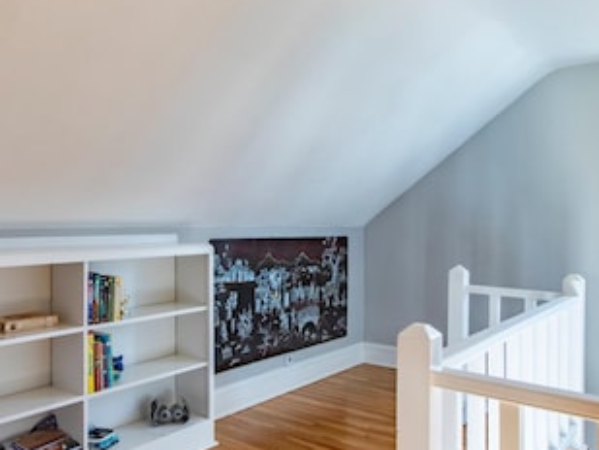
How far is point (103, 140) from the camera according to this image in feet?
7.62

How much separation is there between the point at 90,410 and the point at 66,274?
79 cm

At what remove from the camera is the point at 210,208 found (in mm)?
3340

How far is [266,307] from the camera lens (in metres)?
4.05

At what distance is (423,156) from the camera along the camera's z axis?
4.33m

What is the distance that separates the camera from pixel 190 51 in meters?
2.19

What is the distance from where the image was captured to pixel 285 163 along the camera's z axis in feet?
10.9

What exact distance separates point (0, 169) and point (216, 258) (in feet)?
5.49

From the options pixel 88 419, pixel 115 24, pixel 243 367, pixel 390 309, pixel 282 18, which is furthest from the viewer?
pixel 390 309

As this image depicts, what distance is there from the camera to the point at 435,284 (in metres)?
4.71

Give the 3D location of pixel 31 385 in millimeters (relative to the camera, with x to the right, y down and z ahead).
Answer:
(-1294, 772, 2659)

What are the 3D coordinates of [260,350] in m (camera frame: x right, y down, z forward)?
(-0.28, 0.87, 4.00)

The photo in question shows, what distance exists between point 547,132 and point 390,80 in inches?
62.0

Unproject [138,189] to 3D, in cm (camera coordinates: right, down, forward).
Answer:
(-80, -18, 277)

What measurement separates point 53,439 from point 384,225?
3210 millimetres

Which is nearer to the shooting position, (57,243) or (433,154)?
(57,243)

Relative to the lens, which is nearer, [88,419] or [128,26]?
[128,26]

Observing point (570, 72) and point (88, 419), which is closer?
point (88, 419)

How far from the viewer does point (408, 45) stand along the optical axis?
2981mm

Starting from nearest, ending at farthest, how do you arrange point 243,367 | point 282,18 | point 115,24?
1. point 115,24
2. point 282,18
3. point 243,367

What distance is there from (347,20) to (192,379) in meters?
2.08

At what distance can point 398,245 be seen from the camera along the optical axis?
4.90 meters

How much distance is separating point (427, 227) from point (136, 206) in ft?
8.52
